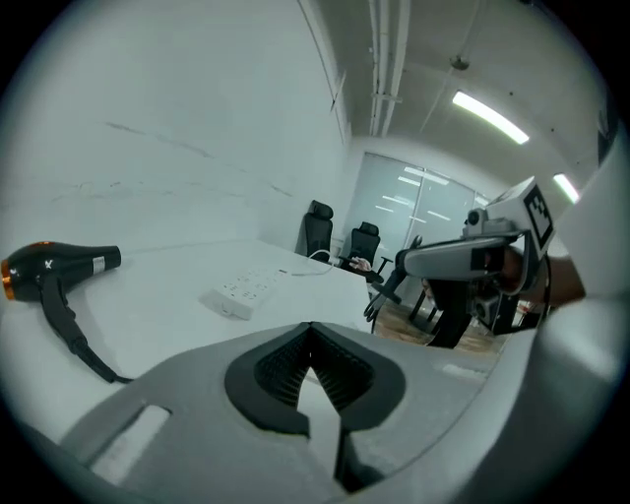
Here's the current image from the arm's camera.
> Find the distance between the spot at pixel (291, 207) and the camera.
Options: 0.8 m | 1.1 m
1.1 m
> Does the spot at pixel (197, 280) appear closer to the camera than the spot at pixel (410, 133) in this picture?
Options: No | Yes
Yes
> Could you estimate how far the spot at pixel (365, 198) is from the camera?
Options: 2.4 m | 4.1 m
2.4 m
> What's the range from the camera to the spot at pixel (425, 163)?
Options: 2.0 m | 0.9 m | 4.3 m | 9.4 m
2.0 m
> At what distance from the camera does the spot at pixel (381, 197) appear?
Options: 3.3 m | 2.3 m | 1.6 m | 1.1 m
2.3 m
